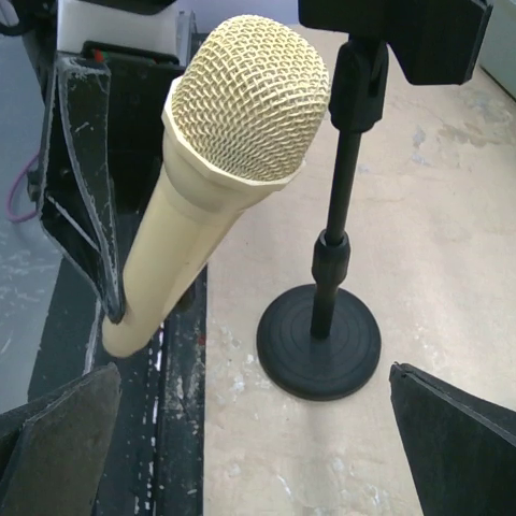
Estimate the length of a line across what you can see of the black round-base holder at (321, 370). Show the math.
True size ≈ 10.7 cm
Edge pixels: (257, 342), (380, 342)
Size in the image = 380 - 257 = 123 px
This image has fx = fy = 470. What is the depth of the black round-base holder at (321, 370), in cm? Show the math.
Distance from the camera = focal length × true size / size in the image = 470 × 10.7 / 123 = 40.9 cm
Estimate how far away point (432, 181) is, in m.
0.534
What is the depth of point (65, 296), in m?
0.448
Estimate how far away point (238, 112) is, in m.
0.129
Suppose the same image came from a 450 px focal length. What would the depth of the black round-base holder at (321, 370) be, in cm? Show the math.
Distance from the camera = focal length × true size / size in the image = 450 × 10.7 / 123 = 39.1 cm
